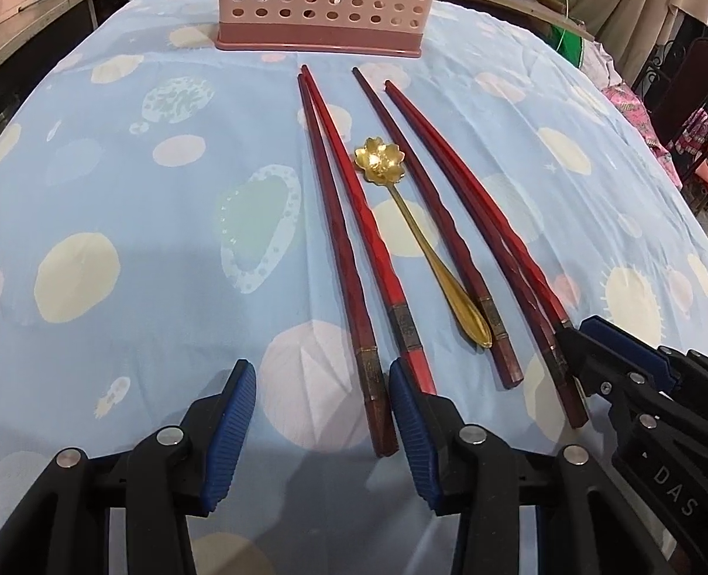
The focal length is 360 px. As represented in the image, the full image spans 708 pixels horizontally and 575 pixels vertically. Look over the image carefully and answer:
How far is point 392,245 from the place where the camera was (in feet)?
0.524

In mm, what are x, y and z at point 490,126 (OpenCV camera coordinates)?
(99, -113, 226)

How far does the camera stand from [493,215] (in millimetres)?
178

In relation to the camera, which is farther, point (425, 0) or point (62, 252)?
point (425, 0)

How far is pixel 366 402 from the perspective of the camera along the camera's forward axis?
122 mm

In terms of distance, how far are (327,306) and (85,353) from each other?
0.099 m

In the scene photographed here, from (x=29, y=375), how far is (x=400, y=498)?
151 mm

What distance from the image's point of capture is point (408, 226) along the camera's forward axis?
16.7 centimetres

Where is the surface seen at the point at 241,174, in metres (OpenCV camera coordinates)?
(-0.055, -0.056, 0.166)

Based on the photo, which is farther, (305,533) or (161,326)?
(161,326)

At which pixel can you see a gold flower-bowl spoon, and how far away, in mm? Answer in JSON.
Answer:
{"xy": [406, 219], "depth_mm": 169}

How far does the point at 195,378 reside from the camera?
116mm

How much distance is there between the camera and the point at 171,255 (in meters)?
0.137

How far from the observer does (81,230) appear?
13.4 centimetres

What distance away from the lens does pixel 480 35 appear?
35.9 centimetres

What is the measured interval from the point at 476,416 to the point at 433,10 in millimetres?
510

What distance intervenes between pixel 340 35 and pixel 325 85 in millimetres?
72

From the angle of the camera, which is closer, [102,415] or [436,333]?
[102,415]
